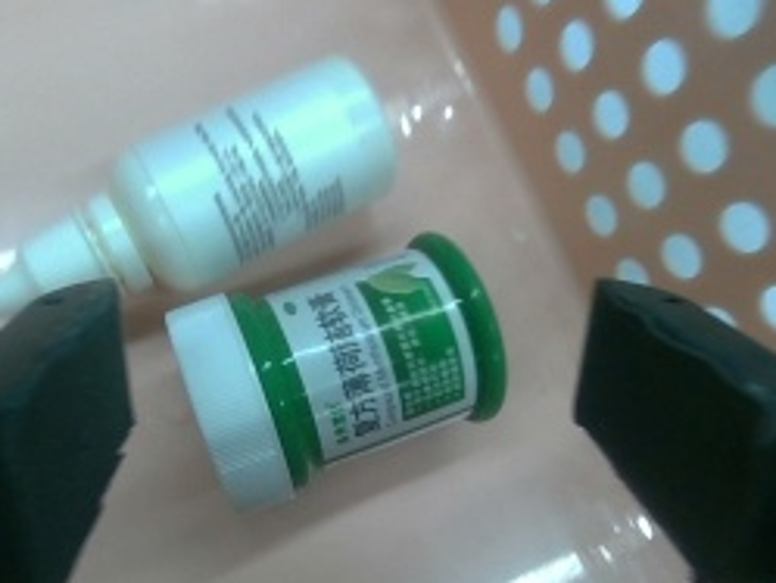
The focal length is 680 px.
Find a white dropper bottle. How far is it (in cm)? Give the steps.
Location: (241, 179)
Edge pixels: (155, 139), (220, 274)
Apparent size = √((220 - 155)² + (274 - 139)²) = 150 px
True size ≈ 2.8 cm
Distance = focal length × true size / apparent size = 680 × 2.8 / 150 = 12.7 cm
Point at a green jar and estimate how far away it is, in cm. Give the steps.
Location: (338, 363)
Edge pixels: (197, 414), (495, 324)
Apparent size = √((495 - 197)² + (414 - 324)²) = 311 px
True size ≈ 5.5 cm
Distance = focal length × true size / apparent size = 680 × 5.5 / 311 = 12.0 cm
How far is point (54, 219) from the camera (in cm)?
15.1
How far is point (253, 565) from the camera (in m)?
0.148
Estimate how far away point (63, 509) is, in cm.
8.3
